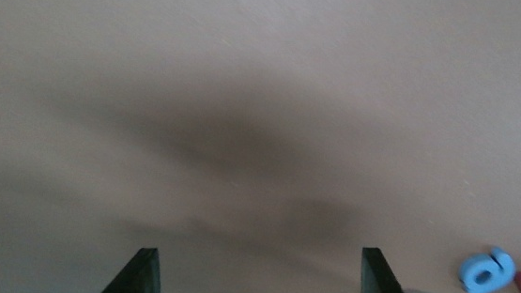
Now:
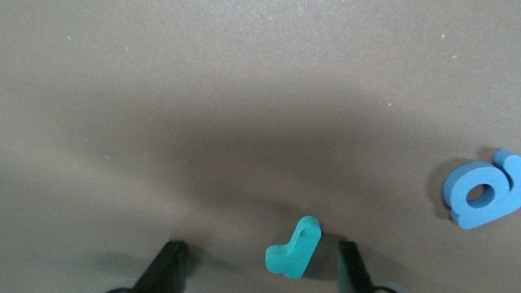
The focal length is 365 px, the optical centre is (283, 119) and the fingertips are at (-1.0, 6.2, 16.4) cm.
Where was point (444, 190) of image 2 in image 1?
[460, 272]
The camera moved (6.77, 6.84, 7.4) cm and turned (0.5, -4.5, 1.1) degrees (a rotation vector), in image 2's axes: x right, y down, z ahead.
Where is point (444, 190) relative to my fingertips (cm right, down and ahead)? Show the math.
In image 1: (460, 272)
Lens distortion: small
With the camera's turn undone = (460, 272) rotated by (-0.5, 4.5, -1.1) degrees = (501, 279)
Disparity in y = 279 - 190 = 89 px
Pixels from centre = 279 - 119 = 160 px
Depth = (focal length * move down - pixels from centre * move ahead) / disparity = (365 * 6.84 - 160 * 7.4) / 89 = (2496.6 - 1184) / 89 = 1312.6 / 89 = 14.7 cm
Right of the camera = (x - centre x) * depth / focal length = (444 - 283) * 14.7 / 365 = 6.5 cm
Down from the camera = (y - centre y) * depth / focal length = (190 - 119) * 14.7 / 365 = 2.9 cm
From the fingertips = (right, down, depth) - fingertips = (6.5, 2.9, 14.7) - (-1.0, 6.2, 16.4) = (7.5, -3.3, -1.7) cm
Between the fingers? no
